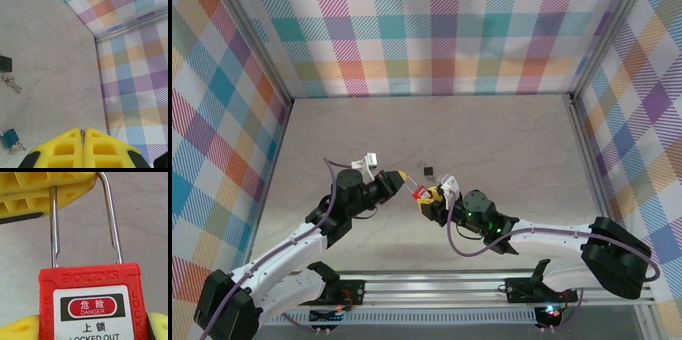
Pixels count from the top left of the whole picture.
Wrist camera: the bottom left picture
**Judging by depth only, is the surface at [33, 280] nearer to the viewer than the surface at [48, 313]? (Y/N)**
N

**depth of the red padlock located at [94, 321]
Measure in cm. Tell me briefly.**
Depth: 8.4 centimetres.

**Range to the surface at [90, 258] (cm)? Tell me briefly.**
36.7 centimetres from the camera.

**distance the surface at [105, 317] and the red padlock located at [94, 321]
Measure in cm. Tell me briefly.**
Roughly 0.4 centimetres.

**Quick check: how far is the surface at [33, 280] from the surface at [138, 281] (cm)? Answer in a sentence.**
It's about 29.3 centimetres.

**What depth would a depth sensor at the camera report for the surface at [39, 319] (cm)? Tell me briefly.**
Approximately 8.5 centimetres.

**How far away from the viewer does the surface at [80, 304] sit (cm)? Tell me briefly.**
About 8.5 centimetres from the camera.

